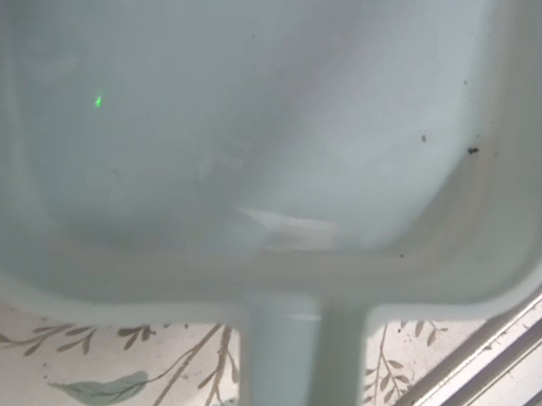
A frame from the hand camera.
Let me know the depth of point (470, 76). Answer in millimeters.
106 millimeters.
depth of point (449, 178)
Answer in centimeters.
10 centimeters.
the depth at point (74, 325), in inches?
5 inches.
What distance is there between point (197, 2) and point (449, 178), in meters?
0.07 meters.
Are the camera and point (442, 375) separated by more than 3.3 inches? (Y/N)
Y.
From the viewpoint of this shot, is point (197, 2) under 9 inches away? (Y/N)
Y.
